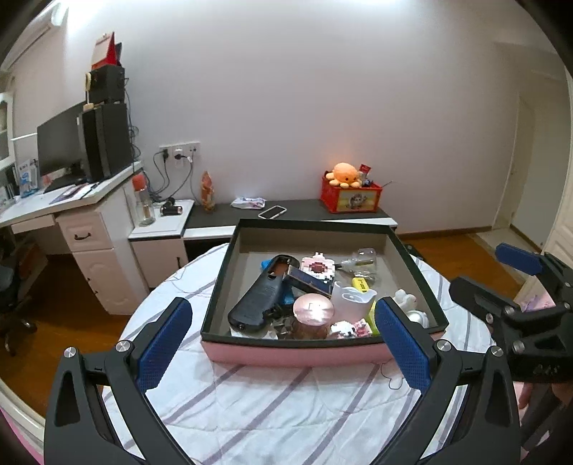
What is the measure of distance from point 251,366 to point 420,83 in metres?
1.797

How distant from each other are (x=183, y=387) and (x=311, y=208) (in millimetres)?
1178

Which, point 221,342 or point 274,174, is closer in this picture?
point 221,342

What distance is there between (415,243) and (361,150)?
1.030m

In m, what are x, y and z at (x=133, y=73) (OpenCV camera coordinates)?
(-0.834, -0.913, 0.775)

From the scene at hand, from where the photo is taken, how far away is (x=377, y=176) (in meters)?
1.398

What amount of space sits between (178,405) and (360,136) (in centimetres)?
147.1

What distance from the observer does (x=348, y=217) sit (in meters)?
1.198

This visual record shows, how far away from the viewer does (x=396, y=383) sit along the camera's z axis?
18.5 cm

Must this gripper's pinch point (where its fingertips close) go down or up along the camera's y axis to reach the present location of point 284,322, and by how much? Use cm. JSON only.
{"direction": "down", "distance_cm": 6.4}

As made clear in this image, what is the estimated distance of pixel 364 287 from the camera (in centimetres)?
30.4

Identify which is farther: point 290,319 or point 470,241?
point 470,241

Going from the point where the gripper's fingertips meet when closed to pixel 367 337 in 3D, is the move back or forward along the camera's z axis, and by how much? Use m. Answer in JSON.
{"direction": "forward", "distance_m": 0.060}

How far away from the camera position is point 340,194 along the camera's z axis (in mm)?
1179

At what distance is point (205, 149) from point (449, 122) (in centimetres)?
184.1

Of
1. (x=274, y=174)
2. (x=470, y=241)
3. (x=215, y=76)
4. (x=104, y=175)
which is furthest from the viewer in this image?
(x=470, y=241)

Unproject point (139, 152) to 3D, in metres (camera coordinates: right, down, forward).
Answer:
(-0.836, -0.491, 1.043)

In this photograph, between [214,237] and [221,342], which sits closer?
[221,342]

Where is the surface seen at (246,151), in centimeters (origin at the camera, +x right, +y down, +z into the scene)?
(-19.8, -47.8, 117.9)

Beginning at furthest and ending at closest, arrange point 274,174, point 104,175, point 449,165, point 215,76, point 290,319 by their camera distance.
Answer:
point 449,165
point 274,174
point 215,76
point 104,175
point 290,319

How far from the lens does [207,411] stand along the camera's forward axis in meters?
0.160

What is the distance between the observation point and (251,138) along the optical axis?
1149mm

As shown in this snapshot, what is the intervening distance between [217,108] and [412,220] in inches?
66.95

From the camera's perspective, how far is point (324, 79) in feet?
3.323

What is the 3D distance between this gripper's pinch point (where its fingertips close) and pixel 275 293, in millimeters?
143

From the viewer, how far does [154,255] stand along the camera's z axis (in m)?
0.984

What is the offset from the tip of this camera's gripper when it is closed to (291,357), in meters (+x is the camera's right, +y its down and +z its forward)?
(0.011, 0.091, 0.072)
